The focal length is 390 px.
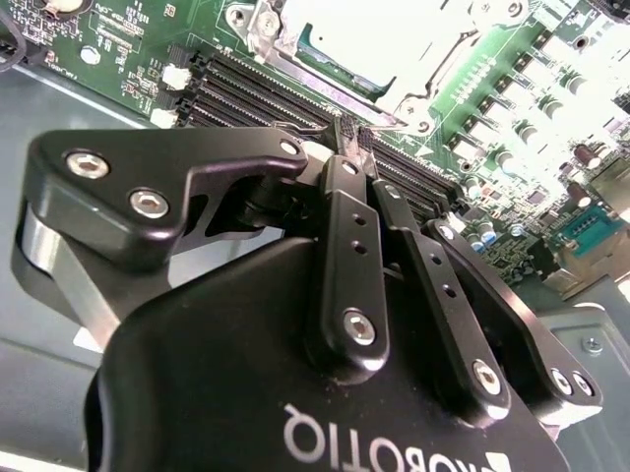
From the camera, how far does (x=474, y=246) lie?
21.5 centimetres

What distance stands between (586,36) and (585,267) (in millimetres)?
114

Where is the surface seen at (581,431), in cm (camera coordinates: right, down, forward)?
(10.5, 7.7, 15.1)

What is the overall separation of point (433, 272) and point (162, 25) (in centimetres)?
14.9

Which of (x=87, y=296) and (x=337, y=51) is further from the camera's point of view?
(x=337, y=51)

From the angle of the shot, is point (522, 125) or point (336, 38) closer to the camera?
point (336, 38)

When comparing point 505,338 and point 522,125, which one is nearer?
point 505,338

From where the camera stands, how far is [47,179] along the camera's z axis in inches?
2.70

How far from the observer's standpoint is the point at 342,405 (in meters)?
0.065

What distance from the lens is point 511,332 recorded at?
10.4 cm

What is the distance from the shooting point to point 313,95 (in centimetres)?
17.6

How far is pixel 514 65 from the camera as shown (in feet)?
0.533

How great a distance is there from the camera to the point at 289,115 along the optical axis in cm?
18.1

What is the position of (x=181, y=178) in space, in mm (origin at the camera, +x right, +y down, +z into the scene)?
(-29, -12, 86)

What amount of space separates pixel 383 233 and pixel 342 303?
0.049 metres

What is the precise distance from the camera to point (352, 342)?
0.068 meters

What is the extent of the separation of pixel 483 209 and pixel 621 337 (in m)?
0.084
